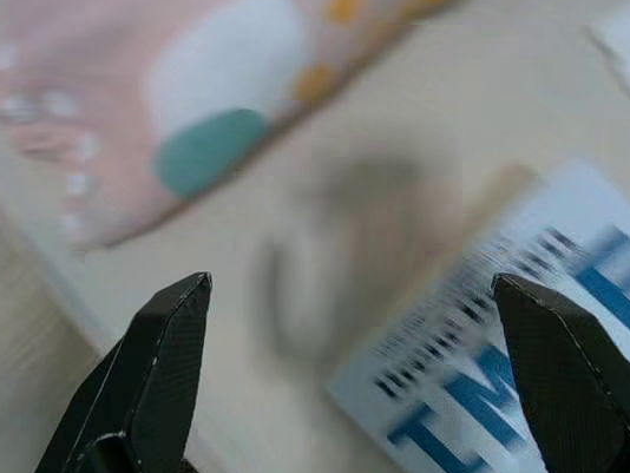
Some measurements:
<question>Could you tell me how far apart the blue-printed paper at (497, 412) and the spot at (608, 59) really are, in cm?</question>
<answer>I get 17.3 centimetres.</answer>
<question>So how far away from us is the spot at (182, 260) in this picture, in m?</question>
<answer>It's 0.229 metres away.</answer>
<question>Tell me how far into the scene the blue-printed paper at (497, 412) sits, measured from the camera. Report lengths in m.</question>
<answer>0.181 metres from the camera.</answer>
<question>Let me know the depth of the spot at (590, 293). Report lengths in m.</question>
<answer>I'd estimate 0.170 metres.</answer>
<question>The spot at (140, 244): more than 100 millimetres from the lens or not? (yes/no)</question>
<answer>Yes</answer>
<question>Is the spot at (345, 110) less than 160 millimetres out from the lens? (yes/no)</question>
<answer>No</answer>
